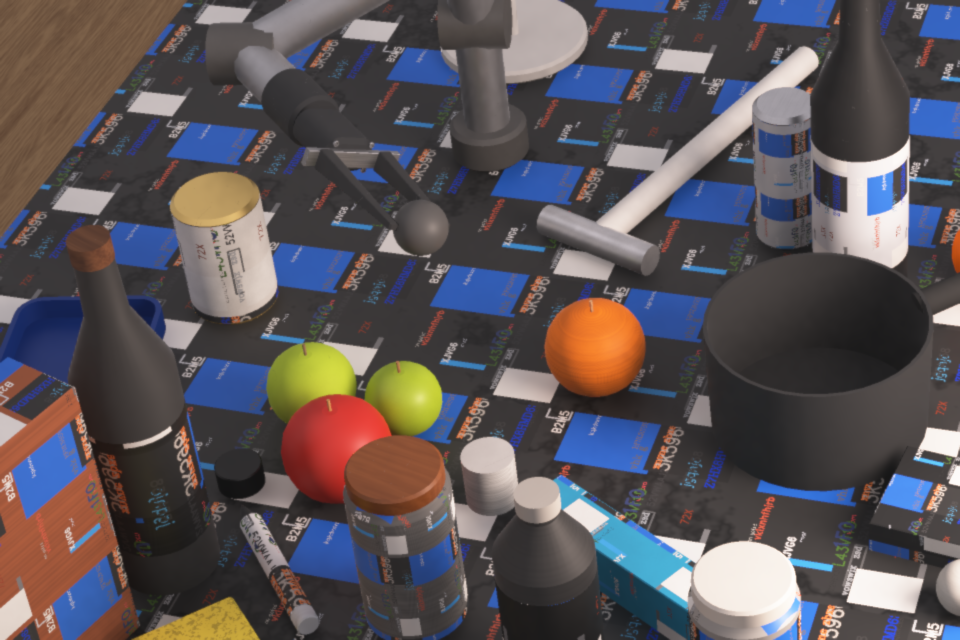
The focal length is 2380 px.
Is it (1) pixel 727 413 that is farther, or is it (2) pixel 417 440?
(1) pixel 727 413

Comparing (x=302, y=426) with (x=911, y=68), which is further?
(x=911, y=68)

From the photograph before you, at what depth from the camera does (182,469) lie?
1.69 m

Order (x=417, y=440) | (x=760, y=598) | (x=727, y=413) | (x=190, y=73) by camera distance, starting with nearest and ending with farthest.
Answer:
(x=760, y=598), (x=417, y=440), (x=727, y=413), (x=190, y=73)

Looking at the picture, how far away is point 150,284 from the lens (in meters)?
2.04

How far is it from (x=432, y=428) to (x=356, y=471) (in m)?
0.25

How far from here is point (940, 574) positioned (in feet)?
5.39

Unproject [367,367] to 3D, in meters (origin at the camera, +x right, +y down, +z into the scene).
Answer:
(-0.091, 0.039, 1.928)

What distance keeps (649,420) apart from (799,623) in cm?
35.3

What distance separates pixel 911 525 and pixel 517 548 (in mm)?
313

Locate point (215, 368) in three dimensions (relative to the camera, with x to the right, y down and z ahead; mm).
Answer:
(-217, 40, 1946)

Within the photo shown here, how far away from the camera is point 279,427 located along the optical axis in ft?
6.17

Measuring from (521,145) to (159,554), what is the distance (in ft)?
1.91

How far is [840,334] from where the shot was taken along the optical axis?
1871 millimetres

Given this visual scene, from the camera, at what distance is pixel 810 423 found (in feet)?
5.64

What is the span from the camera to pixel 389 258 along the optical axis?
2039 mm

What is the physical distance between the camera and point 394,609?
5.427ft
